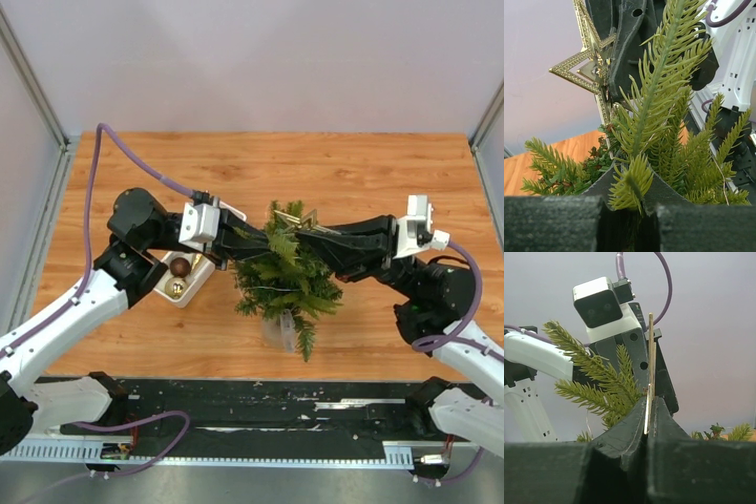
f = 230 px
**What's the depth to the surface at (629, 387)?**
20.3 cm

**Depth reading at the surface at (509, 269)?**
69.7 cm

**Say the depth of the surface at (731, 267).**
74.2 cm

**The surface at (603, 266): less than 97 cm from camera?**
Yes

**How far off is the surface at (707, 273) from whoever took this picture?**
74.3 cm

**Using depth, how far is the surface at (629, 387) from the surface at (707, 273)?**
70.7 cm

